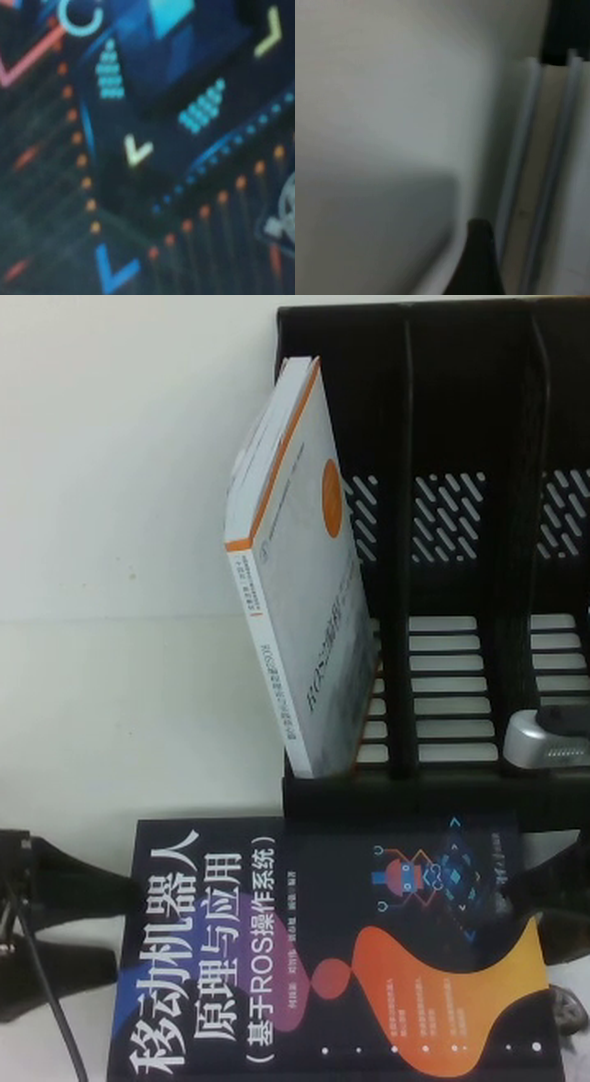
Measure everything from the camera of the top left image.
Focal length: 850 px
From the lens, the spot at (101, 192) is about 4.4 inches away.
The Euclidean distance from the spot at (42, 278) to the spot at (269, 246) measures 1.2 inches.
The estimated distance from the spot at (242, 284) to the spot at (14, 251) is 1.2 inches.
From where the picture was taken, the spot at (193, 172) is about 4.3 inches away.
